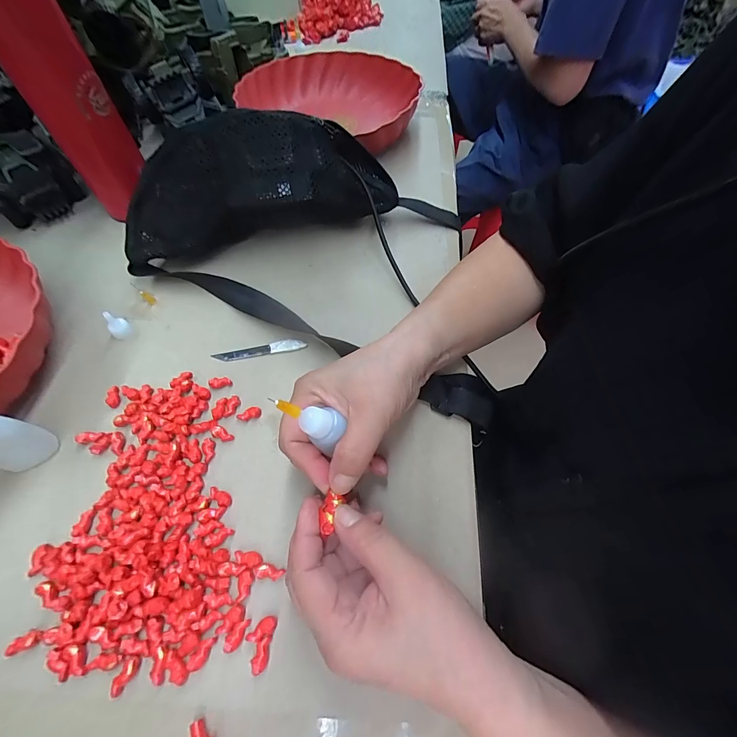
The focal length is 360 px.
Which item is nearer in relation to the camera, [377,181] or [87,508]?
[87,508]

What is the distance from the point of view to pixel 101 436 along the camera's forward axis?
275 millimetres

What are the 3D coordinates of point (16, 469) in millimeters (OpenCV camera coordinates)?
(-257, 74, 261)

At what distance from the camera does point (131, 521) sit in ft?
0.794

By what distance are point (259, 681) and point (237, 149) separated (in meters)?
0.385

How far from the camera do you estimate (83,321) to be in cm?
33.7

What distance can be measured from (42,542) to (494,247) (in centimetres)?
40.6

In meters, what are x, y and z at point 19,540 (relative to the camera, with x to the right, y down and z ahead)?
(-0.236, 0.117, 0.242)

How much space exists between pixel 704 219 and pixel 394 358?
0.163 meters

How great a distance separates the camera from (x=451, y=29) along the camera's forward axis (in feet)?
3.639

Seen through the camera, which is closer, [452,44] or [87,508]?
[87,508]

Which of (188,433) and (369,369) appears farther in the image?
(188,433)

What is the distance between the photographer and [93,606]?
21.9 cm

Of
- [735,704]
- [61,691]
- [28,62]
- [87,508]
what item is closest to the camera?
[735,704]

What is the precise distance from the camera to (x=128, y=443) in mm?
277

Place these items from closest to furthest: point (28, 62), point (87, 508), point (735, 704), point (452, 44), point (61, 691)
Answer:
point (735, 704) < point (61, 691) < point (87, 508) < point (28, 62) < point (452, 44)

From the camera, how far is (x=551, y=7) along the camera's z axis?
1.897 ft

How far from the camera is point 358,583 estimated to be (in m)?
0.203

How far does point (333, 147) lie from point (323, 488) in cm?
31.1

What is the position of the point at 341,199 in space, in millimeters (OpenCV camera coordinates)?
(-26, -166, 352)

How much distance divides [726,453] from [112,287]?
45.4 centimetres

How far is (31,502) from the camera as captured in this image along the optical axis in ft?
0.838

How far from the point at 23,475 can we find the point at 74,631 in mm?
123
